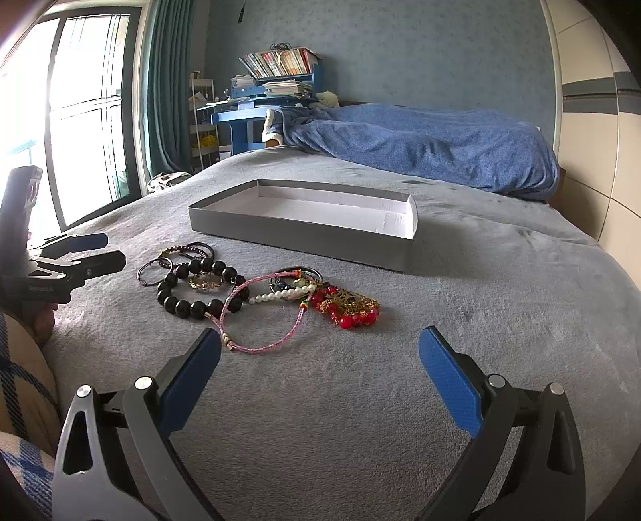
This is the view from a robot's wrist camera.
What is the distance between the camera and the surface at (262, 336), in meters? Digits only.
0.165
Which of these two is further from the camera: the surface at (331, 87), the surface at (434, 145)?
surface at (331, 87)
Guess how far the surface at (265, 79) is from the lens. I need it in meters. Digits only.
1.475
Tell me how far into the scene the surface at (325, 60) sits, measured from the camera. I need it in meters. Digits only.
1.445
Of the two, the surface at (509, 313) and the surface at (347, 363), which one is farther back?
surface at (509, 313)
